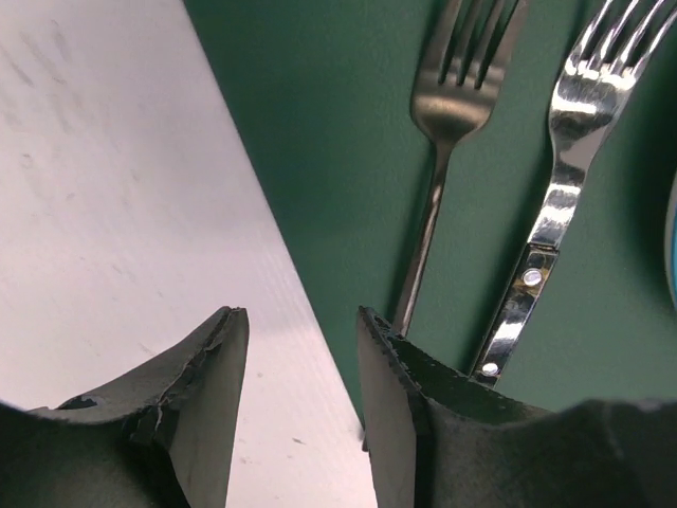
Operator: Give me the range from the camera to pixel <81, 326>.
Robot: Pixel <81, 326> sits about 0.209m away.
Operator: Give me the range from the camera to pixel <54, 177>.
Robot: Pixel <54, 177> sits about 0.174m away.
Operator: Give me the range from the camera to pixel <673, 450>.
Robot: Pixel <673, 450> sits about 0.033m away.
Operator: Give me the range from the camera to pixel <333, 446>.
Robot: Pixel <333, 446> sits about 0.241m away.
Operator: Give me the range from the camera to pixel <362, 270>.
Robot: Pixel <362, 270> sits about 0.190m away.
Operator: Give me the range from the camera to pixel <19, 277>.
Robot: Pixel <19, 277> sits about 0.196m away.
